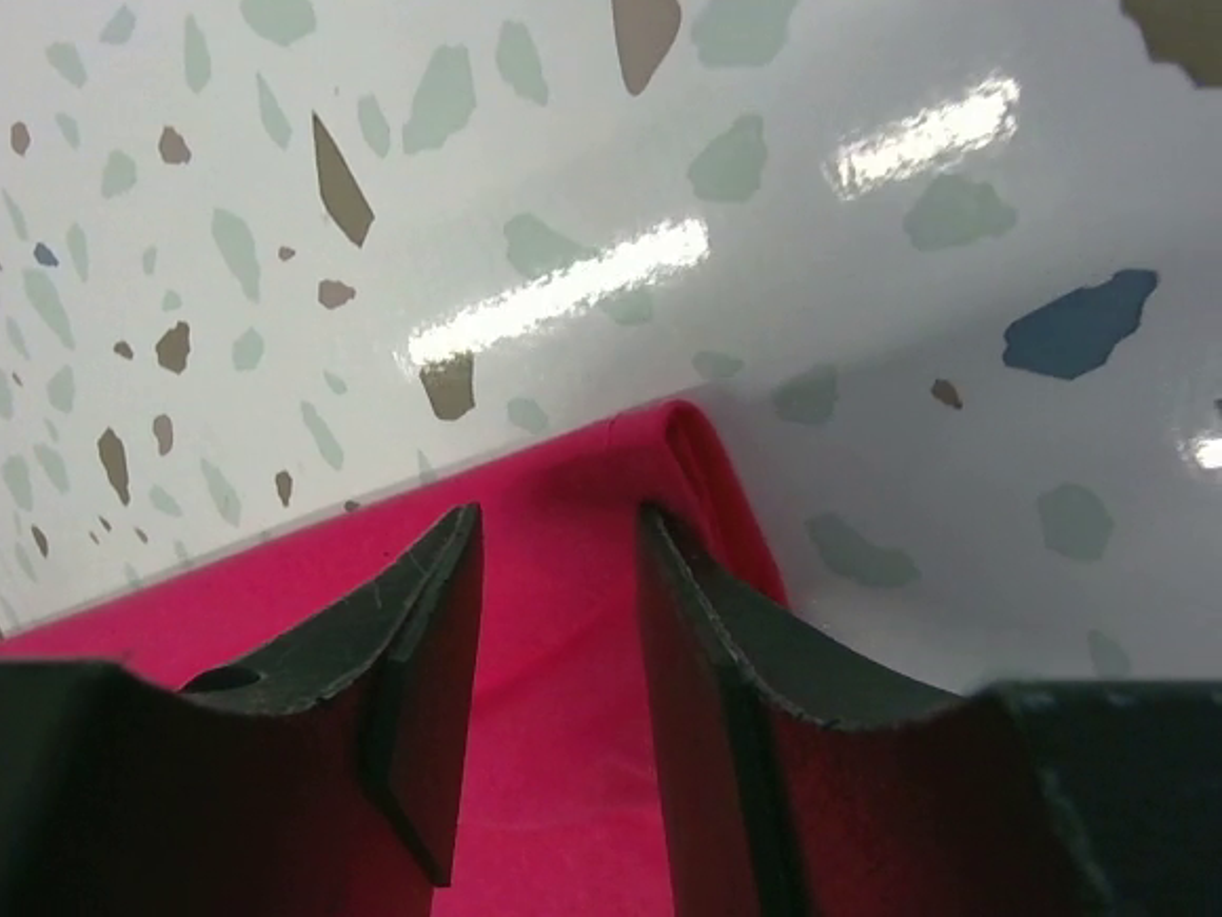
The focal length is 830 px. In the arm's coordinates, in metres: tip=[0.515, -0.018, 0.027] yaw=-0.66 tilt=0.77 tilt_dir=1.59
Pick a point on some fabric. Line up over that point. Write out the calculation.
Fabric: pixel (559, 821)
Where the gripper would land: (584, 505)
Error right in the image ~ -0.007 m
Error up in the image ~ -0.080 m
Image right, in the arm's axes = (cos(yaw), sin(yaw)) = (cos(-0.66), sin(-0.66)) = (0.790, -0.613)
Image up, in the arm's axes = (-sin(yaw), cos(yaw)) = (0.613, 0.790)
Move = error right * image right + error up * image up = -0.007 * (0.790, -0.613) + (-0.080) * (0.613, 0.790) = (-0.055, -0.059) m
Target = tip + move = (0.515, -0.018) + (-0.055, -0.059) = (0.460, -0.077) m
Distance to move = sqrt((-0.055)**2 + (-0.059)**2) = 0.081 m
Lined up before the move (within 0.02 m)? 0.081 >= 0.02, so no
